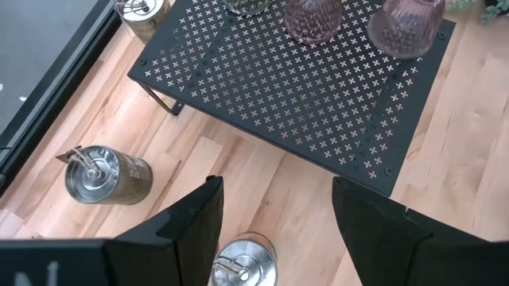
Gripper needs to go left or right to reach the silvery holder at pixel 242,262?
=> Left
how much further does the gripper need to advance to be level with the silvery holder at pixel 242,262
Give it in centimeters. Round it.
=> 13 cm
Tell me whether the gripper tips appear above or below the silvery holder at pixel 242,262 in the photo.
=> Above
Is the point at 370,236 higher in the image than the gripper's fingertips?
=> No
